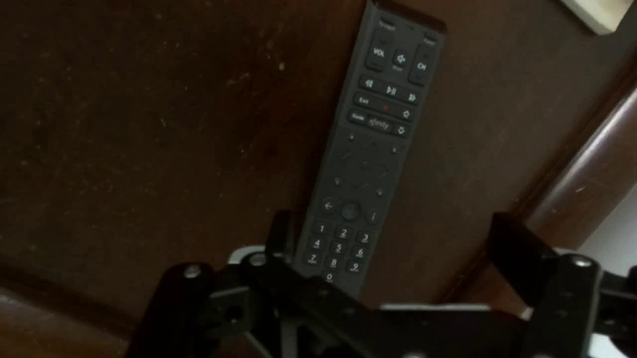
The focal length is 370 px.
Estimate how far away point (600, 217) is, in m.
0.234
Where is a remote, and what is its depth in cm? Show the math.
Location: (373, 159)
Edges: (328, 136), (405, 158)
Size in pixels = sqrt((405 - 328)**2 + (158 - 136)**2) = 80 px
Actual size ~ 4.4 cm
Depth = focal length * actual size / size in pixels = 370 * 4.4 / 80 = 20.4 cm
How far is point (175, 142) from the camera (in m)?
0.199
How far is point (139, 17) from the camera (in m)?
0.177
